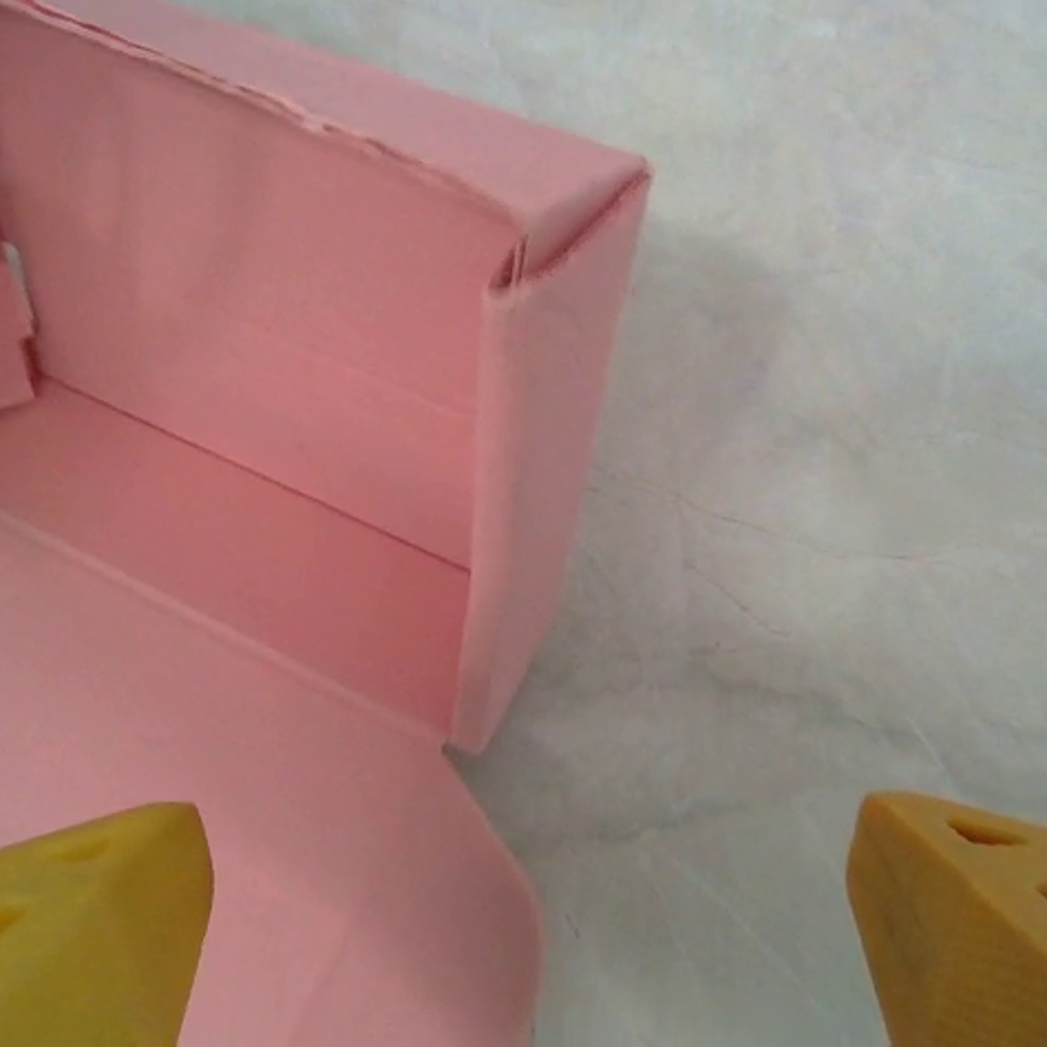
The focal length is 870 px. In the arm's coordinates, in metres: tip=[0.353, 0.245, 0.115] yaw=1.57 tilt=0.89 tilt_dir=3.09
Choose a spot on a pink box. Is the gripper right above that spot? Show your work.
Pink box: at (228, 551)
Going straight down, the gripper lands at: (496, 883)
Gap right in the picture: about -0.064 m
Gap up in the picture: about 0.074 m
Picture right, in the arm's axes = (cos(yaw), sin(yaw)) = (cos(1.57), sin(1.57)) = (0.001, 1.000)
Picture up, in the arm's axes = (-sin(yaw), cos(yaw)) = (-1.000, 0.001)
Move = gap right * picture right + gap up * picture up = -0.064 * (0.001, 1.000) + 0.074 * (-1.000, 0.001) = (-0.074, -0.064) m
Target = tip + move = (0.353, 0.245) + (-0.074, -0.064) = (0.279, 0.181) m
Length of the move = sqrt((-0.074)^2 + (-0.064)^2) = 0.098 m
Lined up (within 0.02 m)? 0.098 >= 0.02, so no
